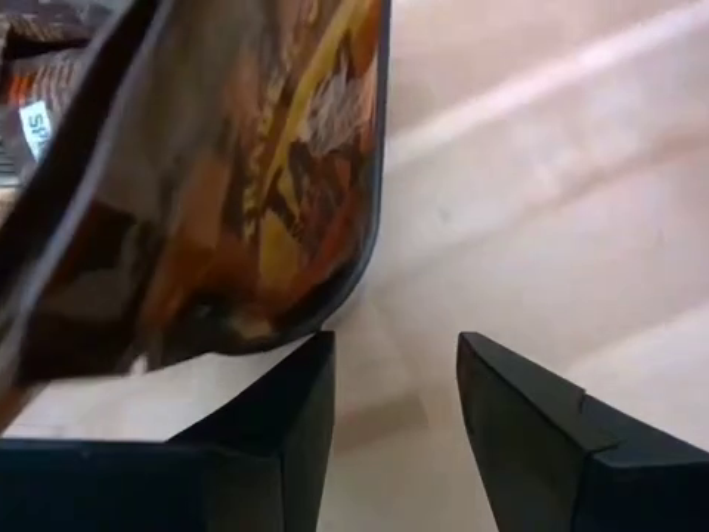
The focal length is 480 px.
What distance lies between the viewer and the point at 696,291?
153 mm

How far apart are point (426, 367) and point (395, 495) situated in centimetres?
4.1

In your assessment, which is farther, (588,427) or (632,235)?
(632,235)

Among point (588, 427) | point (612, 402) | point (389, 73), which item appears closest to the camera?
point (588, 427)

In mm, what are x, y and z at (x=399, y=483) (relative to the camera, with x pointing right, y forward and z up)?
(14, 148, -68)

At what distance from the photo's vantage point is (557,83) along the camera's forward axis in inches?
6.71

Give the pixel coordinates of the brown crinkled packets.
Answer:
(200, 192)

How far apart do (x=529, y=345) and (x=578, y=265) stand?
0.101ft

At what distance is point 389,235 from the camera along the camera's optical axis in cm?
16.5

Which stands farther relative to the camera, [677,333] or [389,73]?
[389,73]

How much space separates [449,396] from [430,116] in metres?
0.097

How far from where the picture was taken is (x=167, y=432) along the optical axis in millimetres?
157

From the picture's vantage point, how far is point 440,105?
17.2 cm

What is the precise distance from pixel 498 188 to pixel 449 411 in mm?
76

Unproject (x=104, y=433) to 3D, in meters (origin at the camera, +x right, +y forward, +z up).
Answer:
(-0.086, 0.159, -0.057)

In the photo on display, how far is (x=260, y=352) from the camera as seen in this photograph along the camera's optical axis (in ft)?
0.520

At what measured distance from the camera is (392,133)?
6.76 inches

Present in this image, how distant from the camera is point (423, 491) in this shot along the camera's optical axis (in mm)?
147
